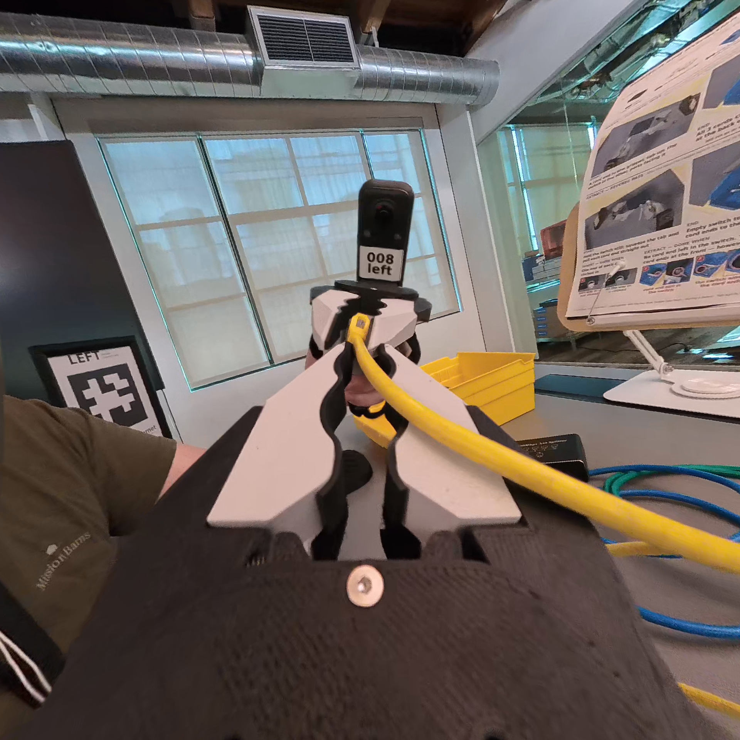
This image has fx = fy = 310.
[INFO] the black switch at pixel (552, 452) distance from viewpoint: 0.36 meters
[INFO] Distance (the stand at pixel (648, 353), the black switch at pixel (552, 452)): 0.32 meters
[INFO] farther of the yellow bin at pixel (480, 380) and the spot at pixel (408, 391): the yellow bin at pixel (480, 380)
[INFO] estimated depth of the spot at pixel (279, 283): 2.94 meters
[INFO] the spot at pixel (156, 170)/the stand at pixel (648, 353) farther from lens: the spot at pixel (156, 170)
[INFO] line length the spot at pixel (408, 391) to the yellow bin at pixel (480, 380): 0.43 meters
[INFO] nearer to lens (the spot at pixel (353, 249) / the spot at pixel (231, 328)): the spot at pixel (231, 328)
